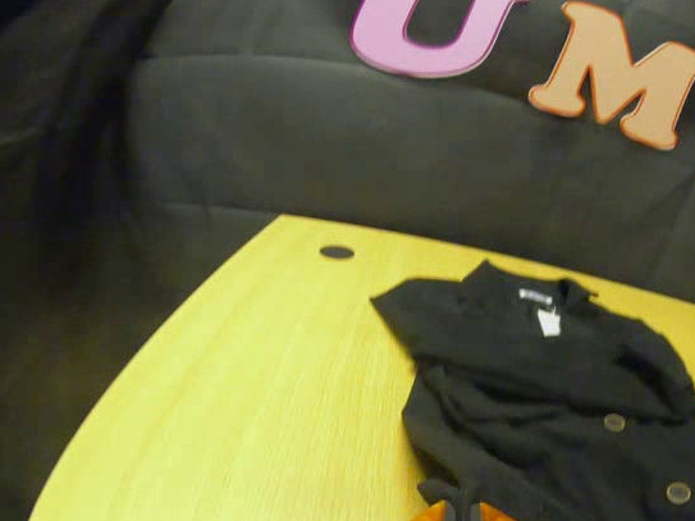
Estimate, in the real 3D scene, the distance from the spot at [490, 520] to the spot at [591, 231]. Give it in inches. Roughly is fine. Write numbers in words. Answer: thirty inches
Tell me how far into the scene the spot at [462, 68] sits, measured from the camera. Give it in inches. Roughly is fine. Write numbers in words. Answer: twenty-five inches
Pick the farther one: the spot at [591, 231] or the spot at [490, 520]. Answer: the spot at [591, 231]
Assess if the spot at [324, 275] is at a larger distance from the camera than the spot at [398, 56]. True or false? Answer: false
